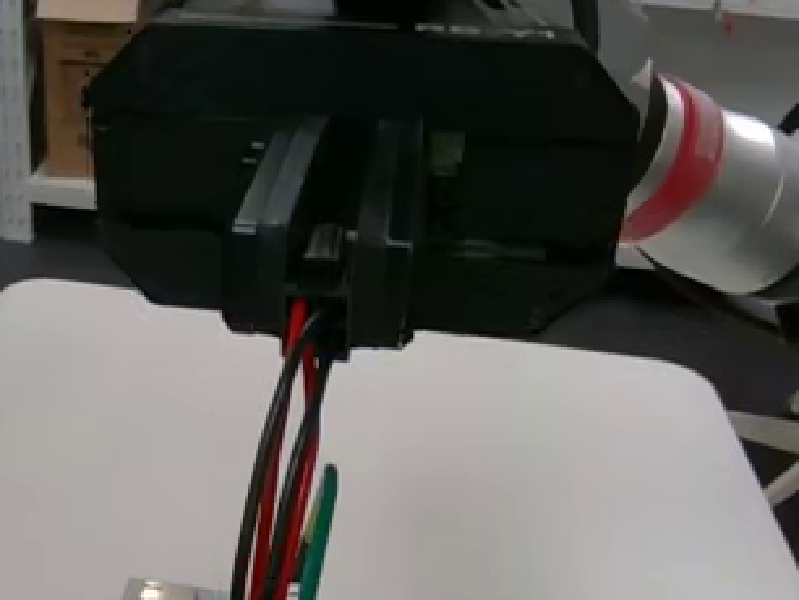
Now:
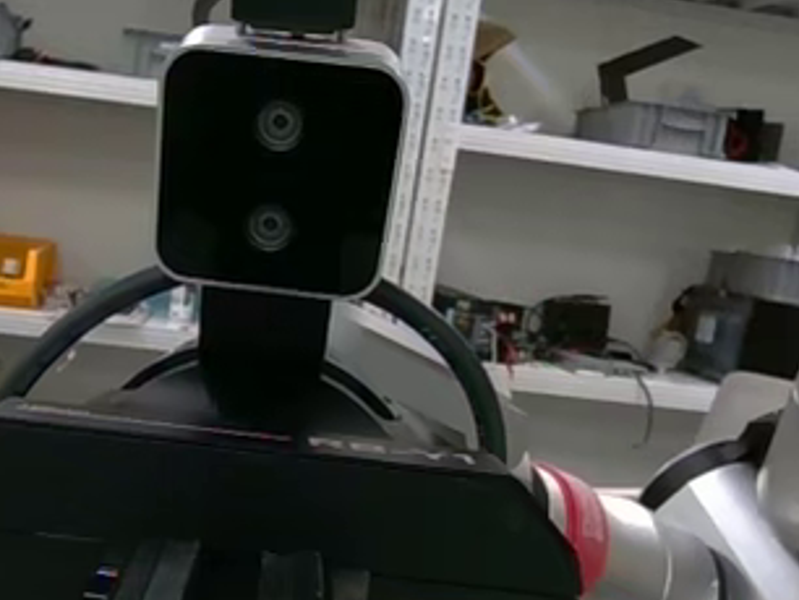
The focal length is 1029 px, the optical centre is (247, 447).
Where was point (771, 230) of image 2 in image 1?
out of view
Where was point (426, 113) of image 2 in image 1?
out of view
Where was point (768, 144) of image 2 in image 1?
out of view
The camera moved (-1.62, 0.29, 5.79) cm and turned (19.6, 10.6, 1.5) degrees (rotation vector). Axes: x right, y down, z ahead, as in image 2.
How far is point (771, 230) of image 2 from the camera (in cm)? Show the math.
Same point in image 1: out of view, so can't triangulate
Estimated depth ≈ 285.0 cm
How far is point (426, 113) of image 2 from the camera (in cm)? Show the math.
Same point in image 1: out of view, so can't triangulate
Estimated depth ≈ 232.8 cm
